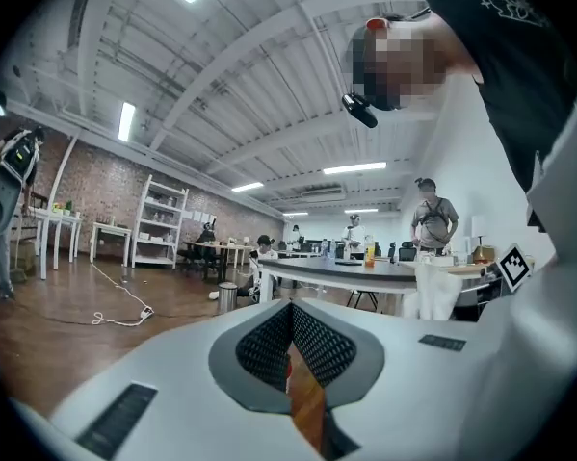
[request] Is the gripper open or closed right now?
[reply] It looks closed, or nearly so, with the jaw tips together.
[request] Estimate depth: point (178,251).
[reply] Looking through the camera, point (178,251) is about 269 cm away.
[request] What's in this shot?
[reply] A wrist or hand-held gripper camera view of a workshop-like room with a brick wall, white tables, a shelf unit and several people, one leaning in close at the upper right.
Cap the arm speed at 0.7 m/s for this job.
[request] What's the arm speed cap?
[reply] It's 0.7 m/s.
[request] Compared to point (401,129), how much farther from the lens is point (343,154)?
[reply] Along the optical axis, point (343,154) is offset behind point (401,129) by 103 cm.
